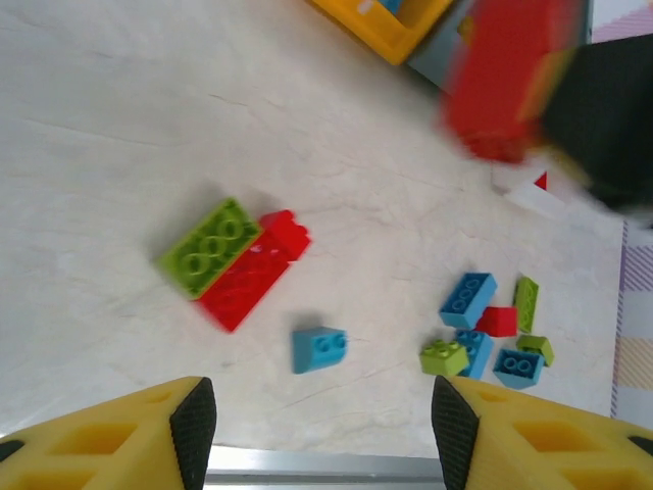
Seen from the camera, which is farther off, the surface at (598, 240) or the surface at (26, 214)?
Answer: The surface at (598, 240).
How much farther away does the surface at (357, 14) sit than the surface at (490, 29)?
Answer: Around 0.161 m.
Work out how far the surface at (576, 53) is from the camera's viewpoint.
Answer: Around 0.157 m.
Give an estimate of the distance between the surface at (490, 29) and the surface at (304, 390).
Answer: Around 0.263 m.
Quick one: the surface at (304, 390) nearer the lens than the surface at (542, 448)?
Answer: Nope.
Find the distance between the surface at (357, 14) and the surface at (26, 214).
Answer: Around 0.271 m.
